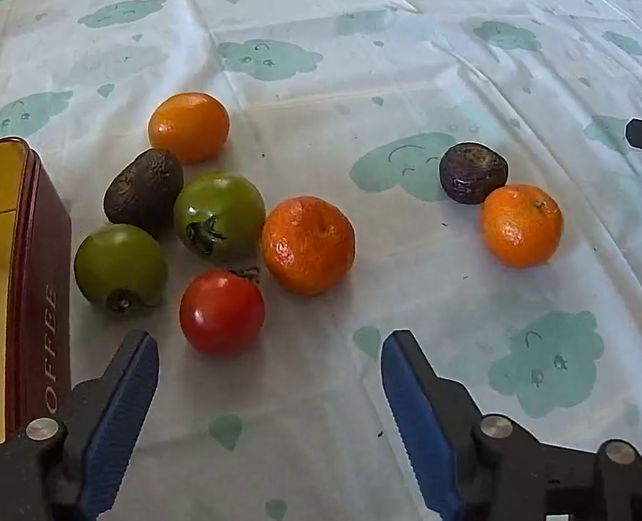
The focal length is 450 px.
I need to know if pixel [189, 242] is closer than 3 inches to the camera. No
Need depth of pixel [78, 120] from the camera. 9.0 inches
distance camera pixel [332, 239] 6.7 inches
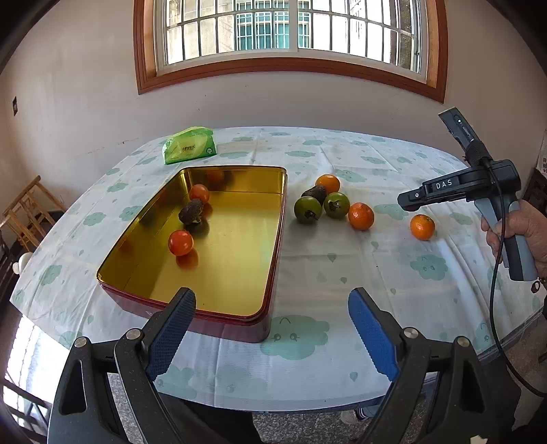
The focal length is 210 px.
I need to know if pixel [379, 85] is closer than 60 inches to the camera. Yes
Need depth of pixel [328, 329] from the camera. 6.8 inches
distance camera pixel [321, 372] 5.6 inches
